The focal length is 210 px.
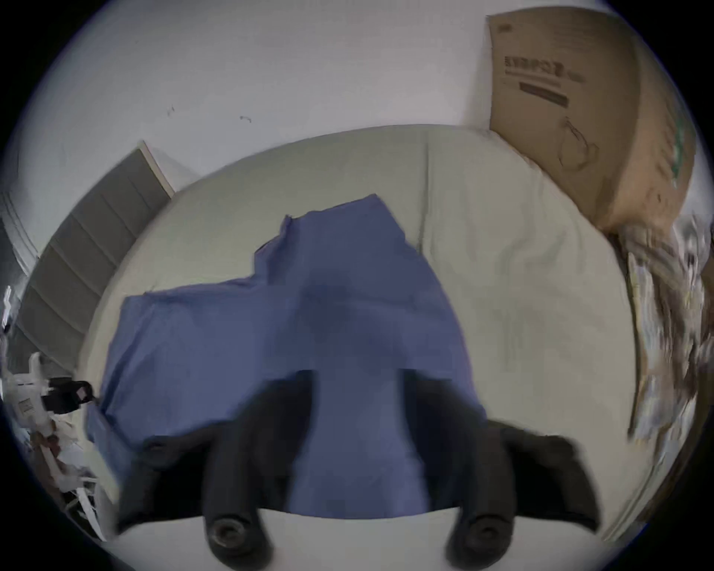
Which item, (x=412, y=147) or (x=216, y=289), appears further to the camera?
(x=412, y=147)

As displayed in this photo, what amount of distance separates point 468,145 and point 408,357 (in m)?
0.561

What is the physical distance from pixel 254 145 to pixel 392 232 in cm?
76.8

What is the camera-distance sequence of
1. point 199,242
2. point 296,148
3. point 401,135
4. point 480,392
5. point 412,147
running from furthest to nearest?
1. point 296,148
2. point 401,135
3. point 412,147
4. point 199,242
5. point 480,392

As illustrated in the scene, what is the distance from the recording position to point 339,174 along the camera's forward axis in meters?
0.389

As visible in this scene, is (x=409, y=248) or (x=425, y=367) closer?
(x=425, y=367)

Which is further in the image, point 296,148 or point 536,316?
point 296,148

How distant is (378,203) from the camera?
1.004 ft

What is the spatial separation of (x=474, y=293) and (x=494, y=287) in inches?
1.07

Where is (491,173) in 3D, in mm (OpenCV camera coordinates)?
(273, -228, 333)

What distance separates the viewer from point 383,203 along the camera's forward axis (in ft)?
1.006

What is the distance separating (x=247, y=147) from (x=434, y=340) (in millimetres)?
920

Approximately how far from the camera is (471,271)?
0.215m

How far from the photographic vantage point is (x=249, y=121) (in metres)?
0.566

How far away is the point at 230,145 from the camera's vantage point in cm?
63.5

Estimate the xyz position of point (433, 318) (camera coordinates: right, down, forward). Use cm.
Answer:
(7.3, 3.0, 19.1)

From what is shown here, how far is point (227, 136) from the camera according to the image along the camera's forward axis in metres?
0.598

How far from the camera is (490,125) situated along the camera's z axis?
0.531m

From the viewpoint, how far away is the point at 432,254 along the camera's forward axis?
0.235m

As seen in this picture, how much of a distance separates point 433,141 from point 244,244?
1.722ft

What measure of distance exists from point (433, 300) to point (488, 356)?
0.077 m

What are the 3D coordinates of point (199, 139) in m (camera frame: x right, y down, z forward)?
(-0.663, -0.614, 0.579)

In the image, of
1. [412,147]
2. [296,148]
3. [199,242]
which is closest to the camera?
[199,242]
